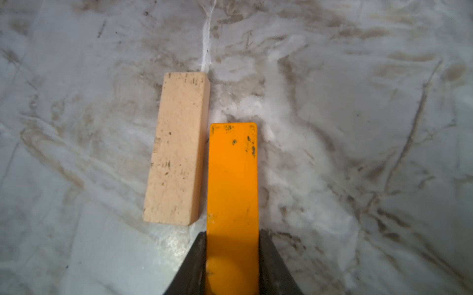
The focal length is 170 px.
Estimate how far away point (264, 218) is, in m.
0.10
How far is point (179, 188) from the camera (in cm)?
9.6
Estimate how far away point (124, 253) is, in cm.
10.5
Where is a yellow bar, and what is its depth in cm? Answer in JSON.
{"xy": [232, 196], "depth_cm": 9.0}
